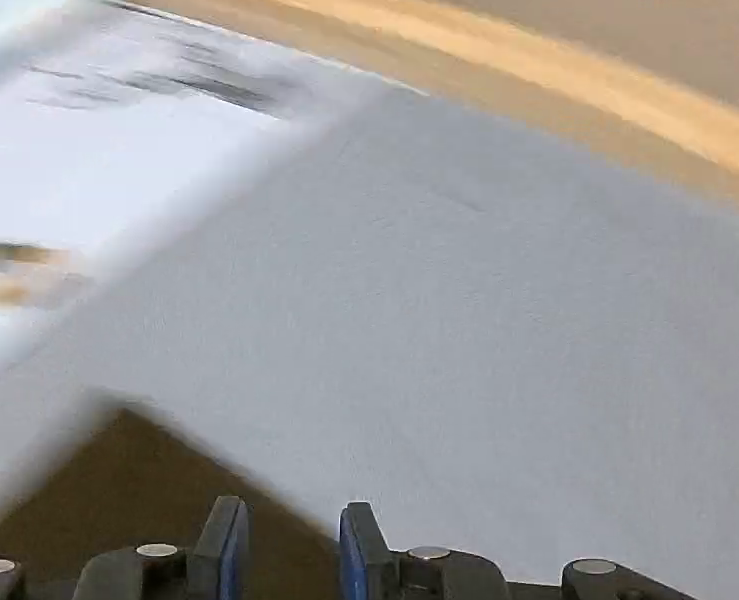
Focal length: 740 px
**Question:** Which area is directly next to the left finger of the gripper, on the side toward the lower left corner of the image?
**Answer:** A dark brown area is next to the left finger of the gripper.

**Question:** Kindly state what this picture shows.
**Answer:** The picture shows a partly blurred view of a gripper in front of a grey surface, with a white item, a dark brown area and a tan band around it.

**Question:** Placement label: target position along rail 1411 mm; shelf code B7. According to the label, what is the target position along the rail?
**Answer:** The target position along the rail is 1411 mm.

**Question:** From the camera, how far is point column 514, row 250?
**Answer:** 38.3 cm

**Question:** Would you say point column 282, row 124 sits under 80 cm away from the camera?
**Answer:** yes

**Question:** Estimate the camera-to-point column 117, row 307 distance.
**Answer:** 36.3 cm

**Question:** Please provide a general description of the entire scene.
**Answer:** The view looks past the dark fingers of a gripper, which have blue inner surfaces, toward a broad, plain grey surface. A blurred white item with dark markings appears at the upper left, and a dark brown area with a pointed corner lies at the lower left. A tan and light wood-coloured band runs across the upper right.

